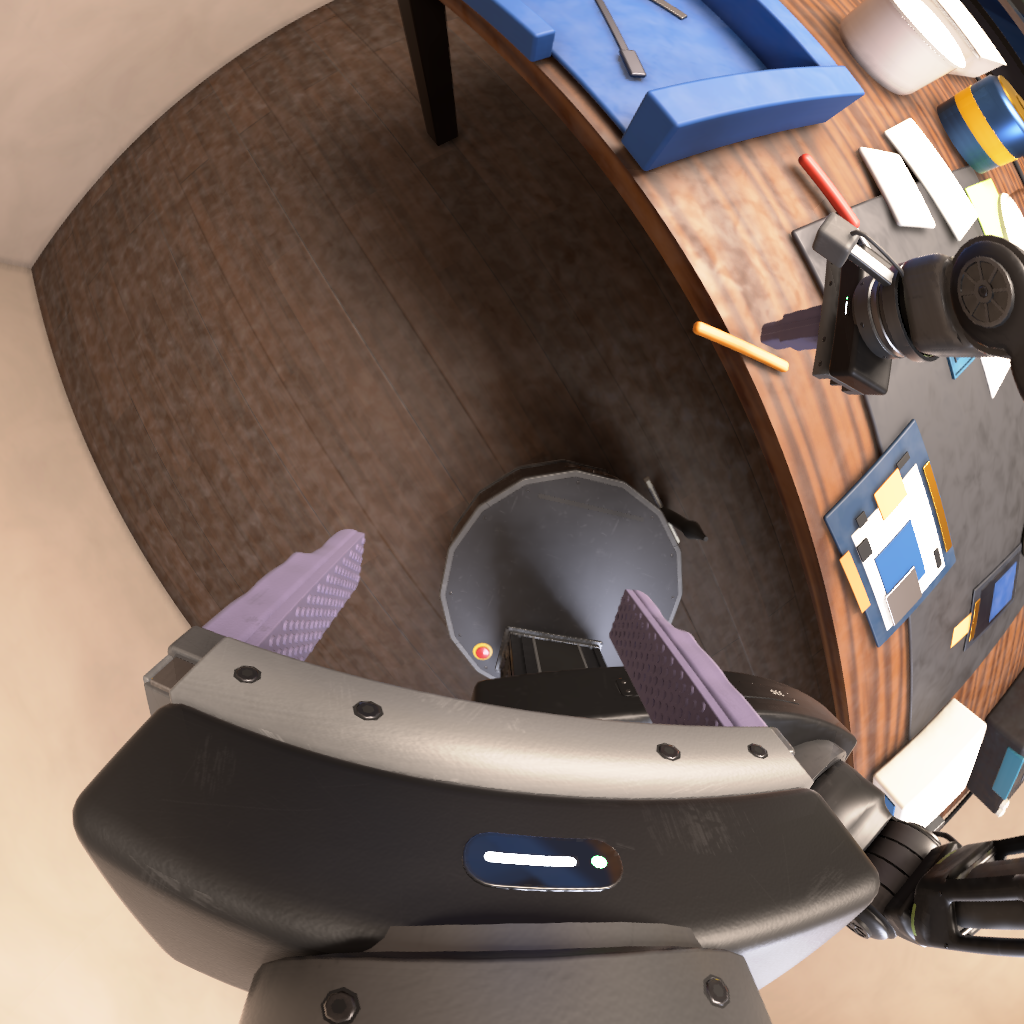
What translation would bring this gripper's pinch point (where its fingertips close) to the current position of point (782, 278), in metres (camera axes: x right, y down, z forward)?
(0.332, -0.312, 0.232)

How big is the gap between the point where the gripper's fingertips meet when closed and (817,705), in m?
0.470

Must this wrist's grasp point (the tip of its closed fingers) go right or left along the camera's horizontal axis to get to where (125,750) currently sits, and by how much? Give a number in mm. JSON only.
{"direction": "left", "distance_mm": 39}

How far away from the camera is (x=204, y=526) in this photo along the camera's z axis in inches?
46.58

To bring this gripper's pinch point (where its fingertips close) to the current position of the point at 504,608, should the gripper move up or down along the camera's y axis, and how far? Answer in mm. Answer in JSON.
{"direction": "down", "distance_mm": 192}

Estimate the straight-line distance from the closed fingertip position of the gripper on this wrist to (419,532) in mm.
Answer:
1070

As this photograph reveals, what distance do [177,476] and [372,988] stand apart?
154.8cm

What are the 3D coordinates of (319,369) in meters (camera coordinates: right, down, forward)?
(-0.529, -0.391, 1.105)

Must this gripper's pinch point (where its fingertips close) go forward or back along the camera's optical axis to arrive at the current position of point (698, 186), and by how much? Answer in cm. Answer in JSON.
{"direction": "forward", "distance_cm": 20.4}

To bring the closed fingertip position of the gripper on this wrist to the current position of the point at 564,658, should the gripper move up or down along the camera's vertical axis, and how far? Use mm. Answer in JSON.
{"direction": "down", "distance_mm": 293}

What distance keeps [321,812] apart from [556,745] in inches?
1.48

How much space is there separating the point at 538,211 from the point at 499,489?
78.4cm

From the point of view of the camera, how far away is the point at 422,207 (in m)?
1.016

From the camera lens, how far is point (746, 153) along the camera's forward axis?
374mm

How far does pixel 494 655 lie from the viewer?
3.426ft

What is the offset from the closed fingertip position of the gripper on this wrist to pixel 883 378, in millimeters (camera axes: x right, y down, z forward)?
(283, -131, 56)

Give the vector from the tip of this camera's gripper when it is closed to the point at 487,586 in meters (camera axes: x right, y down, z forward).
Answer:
(-0.047, 0.137, 0.820)

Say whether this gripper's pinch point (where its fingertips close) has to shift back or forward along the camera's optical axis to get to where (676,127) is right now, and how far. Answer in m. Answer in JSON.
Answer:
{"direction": "forward", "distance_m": 0.098}

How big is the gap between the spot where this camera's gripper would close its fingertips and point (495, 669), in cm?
93.3

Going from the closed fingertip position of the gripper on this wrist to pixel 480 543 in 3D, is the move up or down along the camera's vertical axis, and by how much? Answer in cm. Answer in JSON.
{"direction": "down", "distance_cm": 3.7}
